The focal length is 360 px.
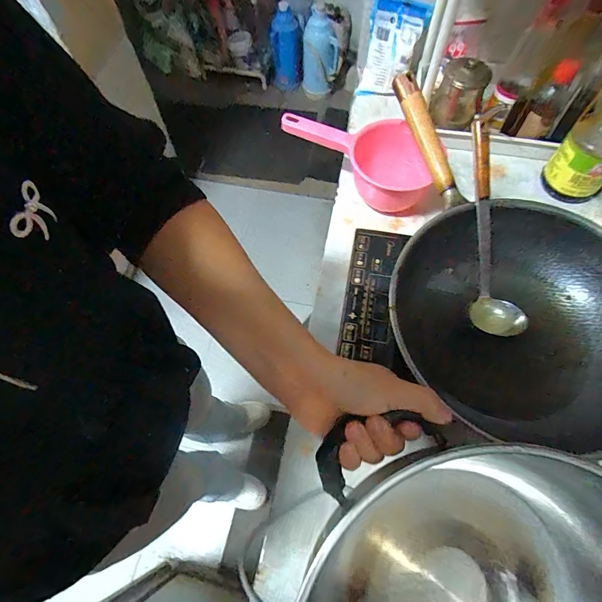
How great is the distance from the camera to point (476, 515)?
0.35 meters

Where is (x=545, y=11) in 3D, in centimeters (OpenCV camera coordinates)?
(36.5, -42.7, 55.2)

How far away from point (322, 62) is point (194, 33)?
0.63 m

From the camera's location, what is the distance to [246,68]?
1757 mm

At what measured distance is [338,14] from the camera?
5.311ft

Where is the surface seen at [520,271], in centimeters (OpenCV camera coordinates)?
(31.4, -4.0, 50.8)

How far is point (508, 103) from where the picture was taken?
628mm

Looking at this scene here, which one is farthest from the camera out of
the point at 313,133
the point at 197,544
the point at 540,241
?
the point at 197,544

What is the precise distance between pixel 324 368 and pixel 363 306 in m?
0.29

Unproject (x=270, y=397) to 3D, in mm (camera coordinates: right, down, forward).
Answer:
(-98, 324, 1171)

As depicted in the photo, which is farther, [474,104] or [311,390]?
[474,104]

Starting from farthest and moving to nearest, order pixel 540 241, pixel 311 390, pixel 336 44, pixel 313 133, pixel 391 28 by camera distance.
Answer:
pixel 336 44
pixel 391 28
pixel 313 133
pixel 540 241
pixel 311 390

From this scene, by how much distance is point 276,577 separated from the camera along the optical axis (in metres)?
0.41

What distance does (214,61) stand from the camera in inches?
70.39

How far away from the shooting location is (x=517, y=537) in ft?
1.09

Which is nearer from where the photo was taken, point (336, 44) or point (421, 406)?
point (421, 406)

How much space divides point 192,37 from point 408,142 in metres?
1.61

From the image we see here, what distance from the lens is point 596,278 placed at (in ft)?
1.53

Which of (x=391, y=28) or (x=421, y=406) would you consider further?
(x=391, y=28)

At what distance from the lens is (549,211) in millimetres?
471

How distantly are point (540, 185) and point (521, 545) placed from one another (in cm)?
59.8

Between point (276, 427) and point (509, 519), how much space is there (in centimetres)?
88.4

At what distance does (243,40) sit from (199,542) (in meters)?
1.97
